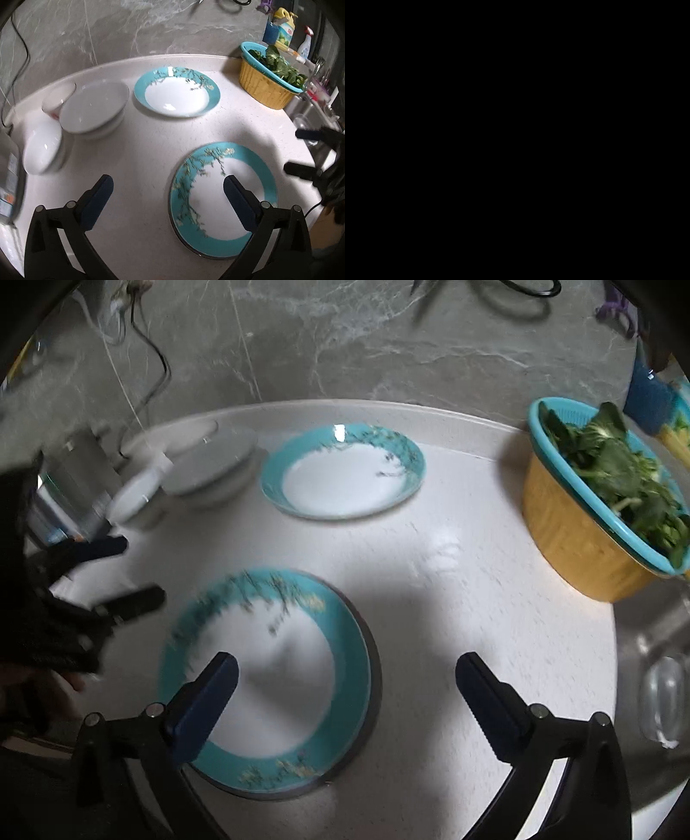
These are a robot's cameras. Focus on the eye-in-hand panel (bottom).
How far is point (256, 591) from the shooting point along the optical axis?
258 mm

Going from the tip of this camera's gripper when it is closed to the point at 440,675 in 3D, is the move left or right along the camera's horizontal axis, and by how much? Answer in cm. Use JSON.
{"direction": "right", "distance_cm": 7.8}

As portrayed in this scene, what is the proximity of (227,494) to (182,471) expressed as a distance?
0.400ft

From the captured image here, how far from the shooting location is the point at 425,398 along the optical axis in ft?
1.08

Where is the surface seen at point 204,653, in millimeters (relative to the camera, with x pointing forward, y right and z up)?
(235, -143, -76)

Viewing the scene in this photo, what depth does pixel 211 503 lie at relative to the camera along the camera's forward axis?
1.043ft

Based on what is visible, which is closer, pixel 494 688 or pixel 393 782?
pixel 494 688

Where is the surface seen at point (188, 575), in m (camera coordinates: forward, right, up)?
(0.283, -0.191, 0.003)

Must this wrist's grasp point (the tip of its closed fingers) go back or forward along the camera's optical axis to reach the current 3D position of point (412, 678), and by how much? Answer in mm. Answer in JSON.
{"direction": "forward", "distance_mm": 76}

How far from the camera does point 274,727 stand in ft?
0.65

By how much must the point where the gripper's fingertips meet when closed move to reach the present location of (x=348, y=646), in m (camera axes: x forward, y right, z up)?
(0.087, 0.001, -0.020)

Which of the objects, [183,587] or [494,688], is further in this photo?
[183,587]

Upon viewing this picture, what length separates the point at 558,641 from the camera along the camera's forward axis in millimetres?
199

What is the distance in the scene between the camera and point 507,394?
270mm

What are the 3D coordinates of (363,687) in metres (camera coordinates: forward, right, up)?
(0.194, 0.013, -0.085)

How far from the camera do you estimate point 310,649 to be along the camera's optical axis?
23.3 cm

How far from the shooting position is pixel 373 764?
172mm

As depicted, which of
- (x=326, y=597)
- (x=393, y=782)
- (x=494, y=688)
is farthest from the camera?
(x=326, y=597)

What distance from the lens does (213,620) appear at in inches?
9.93

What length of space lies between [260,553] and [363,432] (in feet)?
0.82

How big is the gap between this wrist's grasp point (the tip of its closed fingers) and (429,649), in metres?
0.12

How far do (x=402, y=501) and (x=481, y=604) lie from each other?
0.15 m

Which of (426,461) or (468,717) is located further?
(426,461)

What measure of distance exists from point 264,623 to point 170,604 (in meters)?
0.13

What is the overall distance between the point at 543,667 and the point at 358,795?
0.20 m

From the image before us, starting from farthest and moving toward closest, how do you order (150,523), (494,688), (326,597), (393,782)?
(150,523)
(326,597)
(393,782)
(494,688)

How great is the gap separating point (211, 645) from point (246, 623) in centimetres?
4.5
